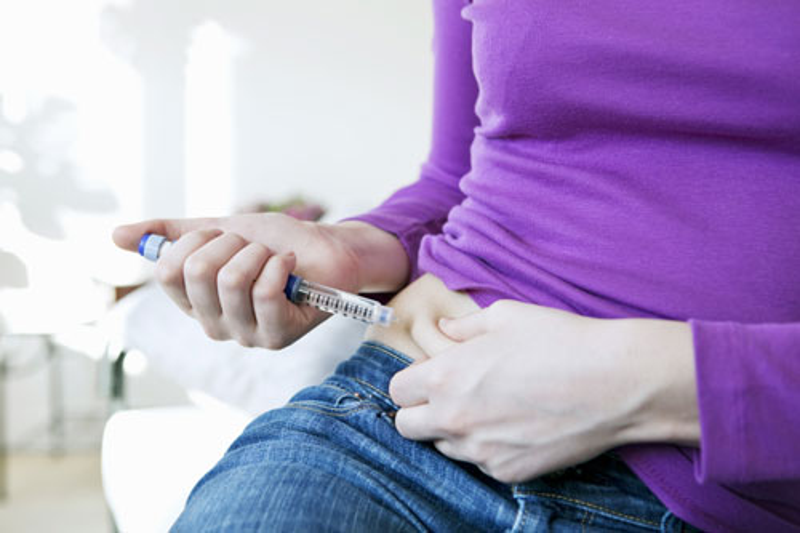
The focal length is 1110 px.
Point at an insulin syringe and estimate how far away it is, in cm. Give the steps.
Pixel: (300, 292)
Edges: (140, 240), (392, 317)
Size in the image = √((392 - 140)² + (317 - 240)²) = 264 px
Physical size ≈ 15.8 cm
Distance from the camera = focal length × physical size / size in the image = 1110 × 15.8 / 264 = 66.4 cm
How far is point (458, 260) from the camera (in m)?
0.69
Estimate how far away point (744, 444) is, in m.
0.54
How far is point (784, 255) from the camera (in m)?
0.61
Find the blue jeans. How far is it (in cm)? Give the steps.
Pixel: (394, 477)
Edges: (226, 458), (687, 525)
Size in the image = √((687 - 226)² + (525 - 458)²) = 466 px
Physical size ≈ 25.2 cm
Distance from the camera = focal length × physical size / size in the image = 1110 × 25.2 / 466 = 60.0 cm
